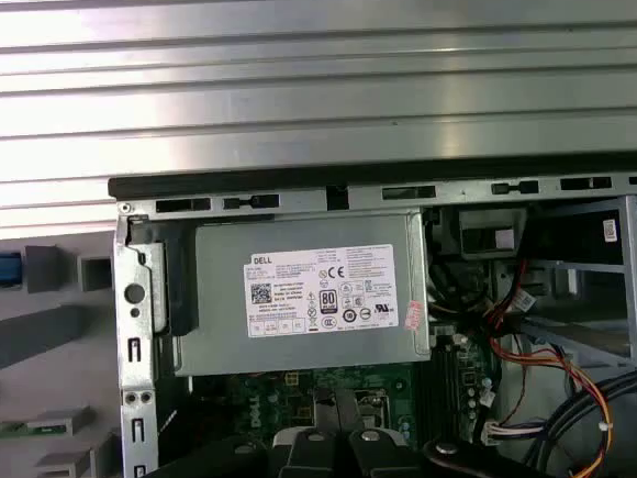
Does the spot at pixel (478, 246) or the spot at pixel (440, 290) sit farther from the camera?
spot at pixel (440, 290)

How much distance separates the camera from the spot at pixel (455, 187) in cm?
21.7

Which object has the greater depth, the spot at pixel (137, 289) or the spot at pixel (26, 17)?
spot at pixel (26, 17)

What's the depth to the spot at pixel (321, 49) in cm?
38.6

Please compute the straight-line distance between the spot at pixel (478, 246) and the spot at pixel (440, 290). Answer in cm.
13.9

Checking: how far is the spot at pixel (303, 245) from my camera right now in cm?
22.3

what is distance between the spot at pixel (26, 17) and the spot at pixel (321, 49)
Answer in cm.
26.3

